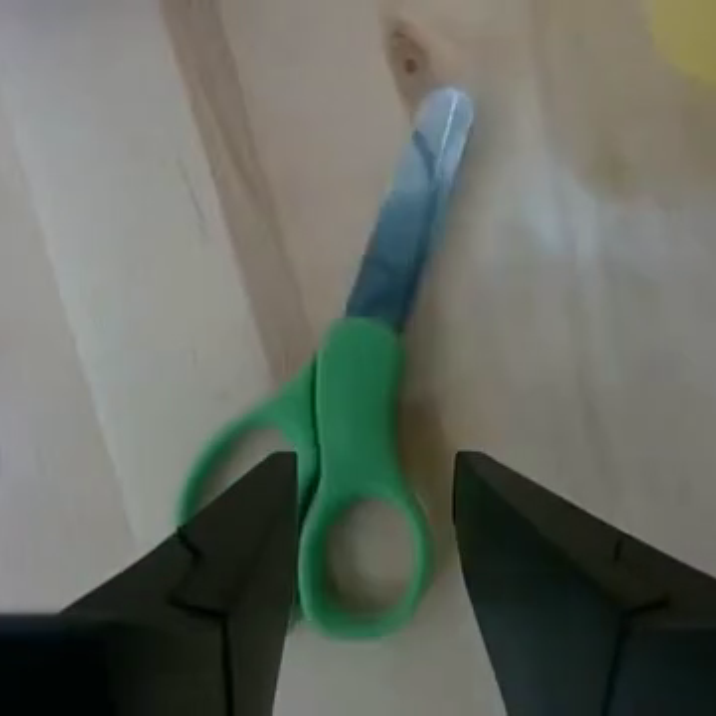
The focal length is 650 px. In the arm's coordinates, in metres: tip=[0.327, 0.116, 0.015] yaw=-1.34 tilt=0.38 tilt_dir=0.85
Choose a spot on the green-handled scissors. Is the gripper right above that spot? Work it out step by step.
Green-handled scissors: pixel (355, 428)
Spot straight below the gripper: (395, 452)
Gap right in the picture ≈ -0.008 m
Gap up in the picture ≈ 0.005 m
Picture right, in the arm's axes = (cos(yaw), sin(yaw)) = (cos(-1.34), sin(-1.34)) = (0.229, -0.973)
Picture up, in the arm's axes = (-sin(yaw), cos(yaw)) = (0.973, 0.229)
Move = gap right × picture right + gap up × picture up = -0.008 × (0.229, -0.973) + 0.005 × (0.973, 0.229) = (0.003, 0.009) m
New position = tip + move = (0.327, 0.116) + (0.003, 0.009) = (0.330, 0.125) m
Length of the move = √(0.003² + 0.009²) = 0.009 m
Lined up (within 0.02 m)? 0.009 < 0.02, so yes
